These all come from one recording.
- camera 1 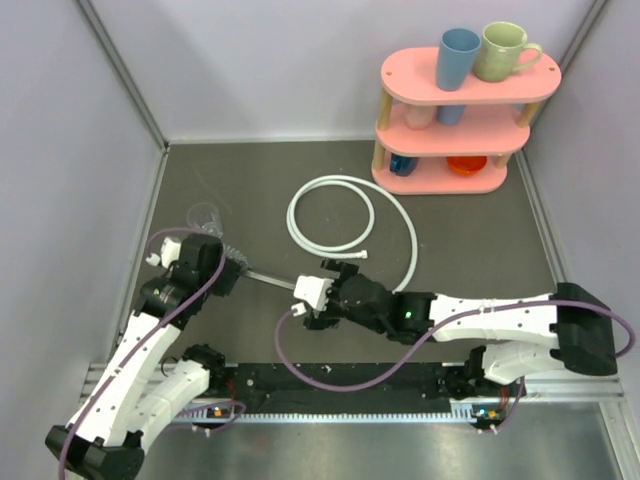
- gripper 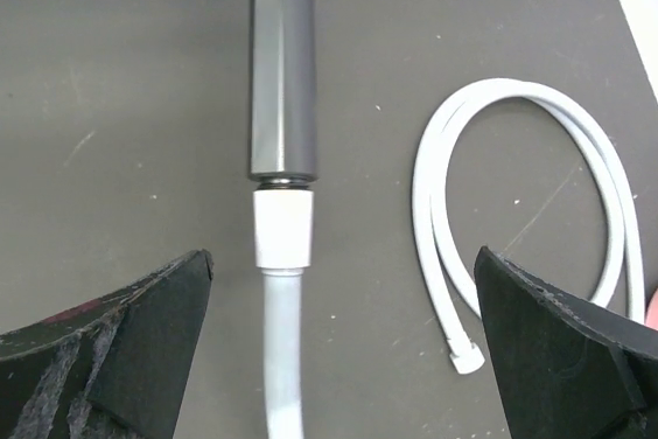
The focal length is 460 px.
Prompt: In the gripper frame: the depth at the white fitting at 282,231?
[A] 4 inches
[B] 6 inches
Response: [B] 6 inches

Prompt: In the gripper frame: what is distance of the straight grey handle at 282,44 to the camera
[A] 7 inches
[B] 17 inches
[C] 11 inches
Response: [A] 7 inches

